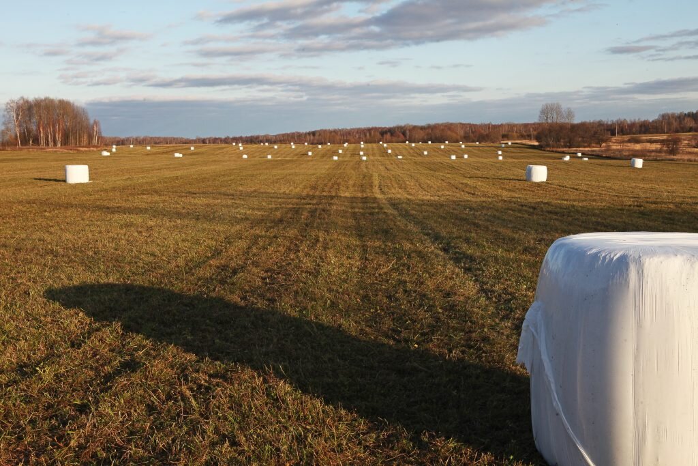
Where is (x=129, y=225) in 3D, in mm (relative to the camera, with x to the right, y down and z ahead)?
(-5583, -191, 14359)

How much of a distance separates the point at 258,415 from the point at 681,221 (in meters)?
14.3

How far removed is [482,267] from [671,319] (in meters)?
6.53

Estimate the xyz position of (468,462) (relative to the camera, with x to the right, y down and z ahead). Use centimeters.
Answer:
(80, 153, 376)

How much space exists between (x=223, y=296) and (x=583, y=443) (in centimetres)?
552

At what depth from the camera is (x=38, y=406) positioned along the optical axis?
451cm

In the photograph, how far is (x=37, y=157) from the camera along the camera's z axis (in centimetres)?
6131

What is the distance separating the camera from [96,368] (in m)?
5.27

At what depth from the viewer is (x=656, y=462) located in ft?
10.0

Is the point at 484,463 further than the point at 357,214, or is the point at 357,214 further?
the point at 357,214

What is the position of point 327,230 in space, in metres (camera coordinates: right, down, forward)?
(-0.52, -0.07, 13.77)

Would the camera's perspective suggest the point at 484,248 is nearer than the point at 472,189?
Yes

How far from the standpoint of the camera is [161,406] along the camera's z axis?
14.8 ft

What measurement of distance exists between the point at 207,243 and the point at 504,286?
6.44 meters

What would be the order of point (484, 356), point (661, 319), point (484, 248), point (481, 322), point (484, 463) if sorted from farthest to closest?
point (484, 248)
point (481, 322)
point (484, 356)
point (484, 463)
point (661, 319)

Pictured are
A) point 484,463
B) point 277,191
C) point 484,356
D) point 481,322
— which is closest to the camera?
point 484,463

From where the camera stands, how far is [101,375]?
511 centimetres

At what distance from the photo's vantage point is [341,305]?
24.2ft

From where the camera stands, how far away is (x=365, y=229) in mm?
13945

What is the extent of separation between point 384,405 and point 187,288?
15.0 ft

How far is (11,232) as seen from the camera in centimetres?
1336

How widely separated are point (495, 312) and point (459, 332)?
0.98 meters

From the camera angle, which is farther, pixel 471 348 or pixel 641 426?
pixel 471 348
